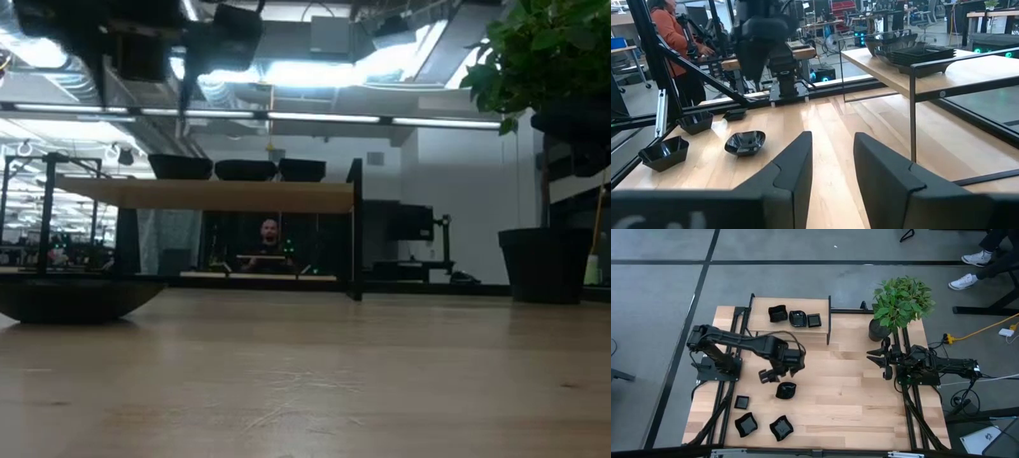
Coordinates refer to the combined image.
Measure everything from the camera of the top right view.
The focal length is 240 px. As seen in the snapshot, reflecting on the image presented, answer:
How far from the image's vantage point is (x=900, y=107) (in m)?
0.635

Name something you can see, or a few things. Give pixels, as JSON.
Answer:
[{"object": "person", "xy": [671, 31]}]

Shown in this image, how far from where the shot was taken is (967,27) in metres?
2.886

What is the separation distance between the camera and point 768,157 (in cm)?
47.6

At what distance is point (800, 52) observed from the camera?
0.833 metres

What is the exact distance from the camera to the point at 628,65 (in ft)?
11.014

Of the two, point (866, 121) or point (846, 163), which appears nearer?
point (846, 163)

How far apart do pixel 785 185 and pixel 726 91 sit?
2.429 feet

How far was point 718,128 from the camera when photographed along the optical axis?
25.68 inches

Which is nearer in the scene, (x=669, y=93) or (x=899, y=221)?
(x=899, y=221)

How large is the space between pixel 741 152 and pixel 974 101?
0.543 meters

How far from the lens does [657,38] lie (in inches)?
25.64

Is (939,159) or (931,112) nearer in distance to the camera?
(939,159)

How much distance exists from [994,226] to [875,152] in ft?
0.158

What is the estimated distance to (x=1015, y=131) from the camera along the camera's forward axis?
1.442ft

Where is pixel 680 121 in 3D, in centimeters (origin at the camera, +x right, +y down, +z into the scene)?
(-37.8, 2.2, 65.8)

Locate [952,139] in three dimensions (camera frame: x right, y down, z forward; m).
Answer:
(0.265, 0.048, 0.461)

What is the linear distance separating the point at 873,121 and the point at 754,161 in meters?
0.290
